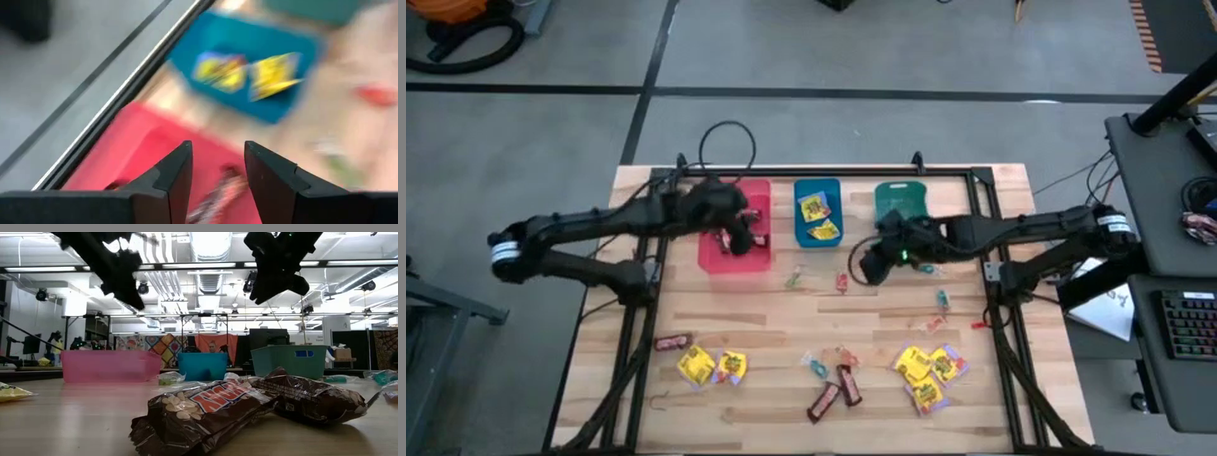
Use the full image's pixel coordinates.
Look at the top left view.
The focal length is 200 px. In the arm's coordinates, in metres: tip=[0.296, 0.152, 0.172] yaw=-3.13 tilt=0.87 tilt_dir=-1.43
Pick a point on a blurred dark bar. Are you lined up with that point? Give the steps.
Blurred dark bar: at (217, 193)
Where the gripper would land if it went straight down: (227, 191)
Gap right in the picture: about -0.013 m
Gap up in the picture: about -0.002 m
Picture right, in the arm's axes = (cos(yaw), sin(yaw)) = (cos(-3.13), sin(-3.13)) = (-1.000, -0.012)
Picture up, in the arm's axes = (-sin(yaw), cos(yaw)) = (0.012, -1.000)
Move = gap right * picture right + gap up * picture up = -0.013 * (-1.000, -0.012) + (-0.002) * (0.012, -1.000) = (0.013, 0.002) m
New position = tip + move = (0.296, 0.152) + (0.013, 0.002) = (0.309, 0.154) m
Distance to move = sqrt(0.013^2 + 0.002^2) = 0.013 m
Lined up (within 0.02 m)? 0.013 < 0.02, so yes
